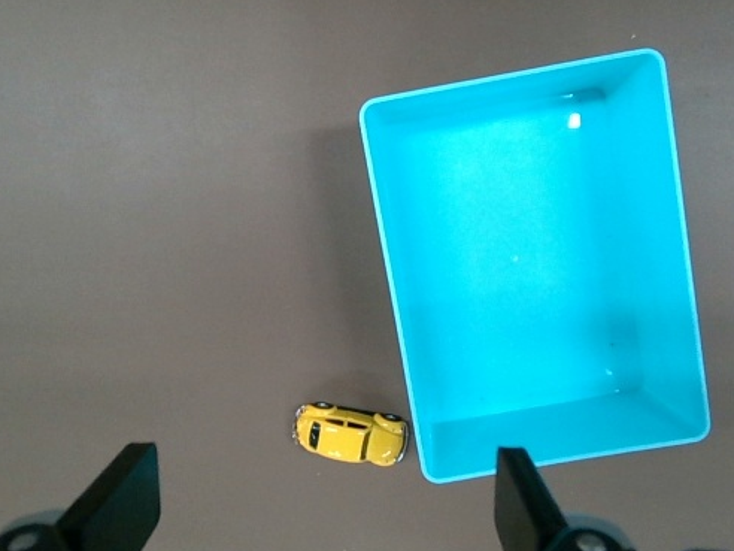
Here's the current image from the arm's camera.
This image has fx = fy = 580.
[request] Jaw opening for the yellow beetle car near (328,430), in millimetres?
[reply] 47 mm
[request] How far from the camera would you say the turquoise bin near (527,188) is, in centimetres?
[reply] 55.1 cm
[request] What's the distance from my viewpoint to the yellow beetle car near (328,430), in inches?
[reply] 21.7 in
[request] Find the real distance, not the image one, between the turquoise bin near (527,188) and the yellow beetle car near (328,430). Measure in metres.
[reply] 0.299 m
